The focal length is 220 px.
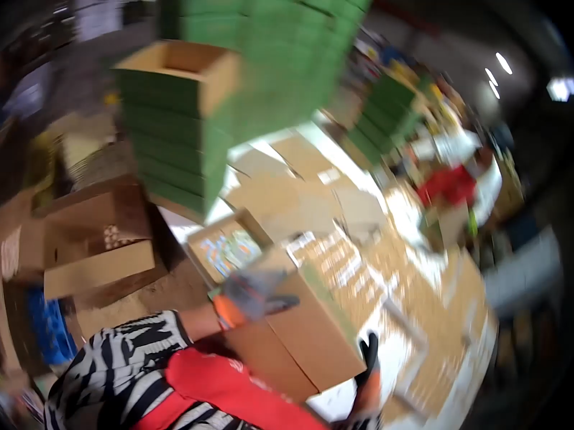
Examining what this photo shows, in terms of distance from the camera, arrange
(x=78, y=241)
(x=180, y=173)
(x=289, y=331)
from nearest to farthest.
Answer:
(x=289, y=331) → (x=180, y=173) → (x=78, y=241)

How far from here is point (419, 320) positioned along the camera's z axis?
2.468ft

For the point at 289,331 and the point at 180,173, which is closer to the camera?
the point at 289,331

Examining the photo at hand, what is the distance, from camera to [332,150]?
1.211 m

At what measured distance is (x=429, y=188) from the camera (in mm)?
1153

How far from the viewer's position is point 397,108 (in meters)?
0.849

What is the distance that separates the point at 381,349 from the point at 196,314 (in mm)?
774

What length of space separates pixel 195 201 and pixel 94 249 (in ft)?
2.850

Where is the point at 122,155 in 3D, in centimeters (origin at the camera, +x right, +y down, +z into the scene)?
(-73.1, -26.3, 75.6)

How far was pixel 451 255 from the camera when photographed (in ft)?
3.447

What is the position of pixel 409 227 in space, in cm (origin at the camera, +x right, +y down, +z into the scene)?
(69.3, 7.5, 110.8)

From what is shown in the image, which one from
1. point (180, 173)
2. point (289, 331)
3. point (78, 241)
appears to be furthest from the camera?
point (78, 241)

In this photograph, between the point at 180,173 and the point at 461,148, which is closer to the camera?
the point at 180,173

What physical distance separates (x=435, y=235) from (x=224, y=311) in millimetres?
1290

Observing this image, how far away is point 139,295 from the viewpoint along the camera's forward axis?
3.683ft

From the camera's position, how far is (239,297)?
0.322 m

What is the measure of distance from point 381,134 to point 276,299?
997 millimetres

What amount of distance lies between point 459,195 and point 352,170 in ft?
2.366

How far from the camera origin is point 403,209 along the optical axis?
118.1 centimetres

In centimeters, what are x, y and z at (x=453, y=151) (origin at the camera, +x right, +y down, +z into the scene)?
(102.3, -36.8, 101.3)

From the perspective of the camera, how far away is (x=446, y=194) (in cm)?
107.2

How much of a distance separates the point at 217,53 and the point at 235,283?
19.58 inches
